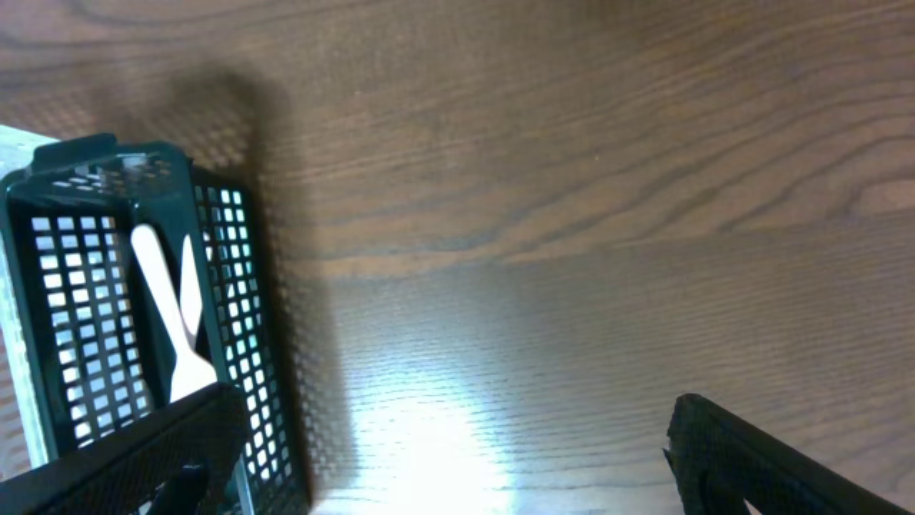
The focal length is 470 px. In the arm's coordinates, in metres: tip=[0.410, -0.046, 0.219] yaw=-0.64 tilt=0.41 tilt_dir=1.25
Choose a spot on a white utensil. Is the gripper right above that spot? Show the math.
White utensil: pixel (195, 374)
Where the gripper would land: (498, 292)
Gap right in the image ~ -0.219 m
Gap up in the image ~ -0.064 m
Image right, in the arm's axes = (cos(yaw), sin(yaw)) = (cos(-0.64), sin(-0.64)) = (0.802, -0.597)
Image up, in the arm's axes = (-sin(yaw), cos(yaw)) = (0.597, 0.802)
Move = gap right * image right + gap up * image up = -0.219 * (0.802, -0.597) + (-0.064) * (0.597, 0.802) = (-0.214, 0.079) m
New position = tip + move = (0.410, -0.046) + (-0.214, 0.079) = (0.196, 0.033) m
Distance to move = sqrt((-0.214)**2 + 0.079**2) = 0.228 m
Lined up (within 0.02 m)? 0.228 >= 0.02, so no
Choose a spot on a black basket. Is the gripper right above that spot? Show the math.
Black basket: pixel (100, 186)
Where the gripper would land: (498, 292)
Gap right in the image ~ -0.260 m
Gap up in the image ~ 0.070 m
Image right, in the arm's axes = (cos(yaw), sin(yaw)) = (cos(-0.64), sin(-0.64)) = (0.802, -0.597)
Image up, in the arm's axes = (-sin(yaw), cos(yaw)) = (0.597, 0.802)
Move = gap right * image right + gap up * image up = -0.260 * (0.802, -0.597) + 0.070 * (0.597, 0.802) = (-0.167, 0.211) m
New position = tip + move = (0.410, -0.046) + (-0.167, 0.211) = (0.243, 0.165) m
Distance to move = sqrt((-0.167)**2 + 0.211**2) = 0.269 m
Lined up (within 0.02 m)? 0.269 >= 0.02, so no
